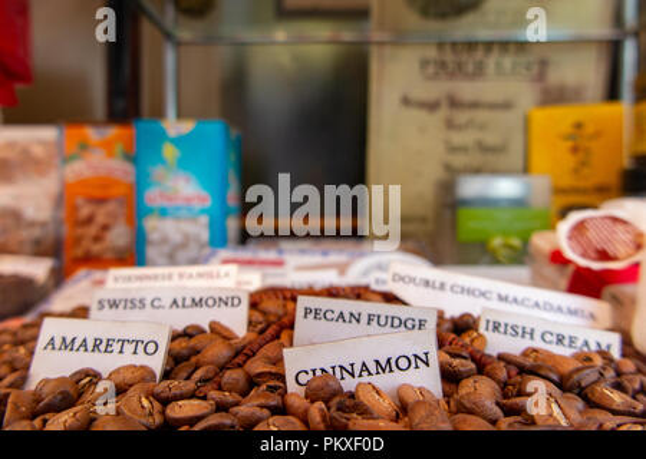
Say the depth of the white label card at (491, 297).
(1) 5 in
(2) 20 in
(3) 8 in
(4) 13 in
3
Between the white label card at (491, 297) and the roasted coffee bean at (116, 423), how far is it?
(1) 14 in
(2) 4 in
(3) 10 in
(4) 6 in
2
Say which is more distant from the camera: the spot at (50, 191) or the spot at (297, 380).
(1) the spot at (50, 191)
(2) the spot at (297, 380)
1
Estimate the camera's range to the roasted coffee bean at (116, 423).
(1) 6 in
(2) 3 in
1
distance from camera to the spot at (32, 277)?
(1) 5 in
(2) 3 in
(3) 1 in
(4) 10 in
4
How distant is the spot at (50, 191) from the spot at (297, 380)?
(1) 4 in
(2) 2 in
(3) 6 in
3
depth of the spot at (230, 320)
(1) 8 in
(2) 2 in
(3) 5 in
(4) 3 in
1
How much distance lies between the spot at (230, 320) and the spot at (32, 277), point to point?
(1) 7 in
(2) 4 in
(3) 11 in
(4) 19 in
2
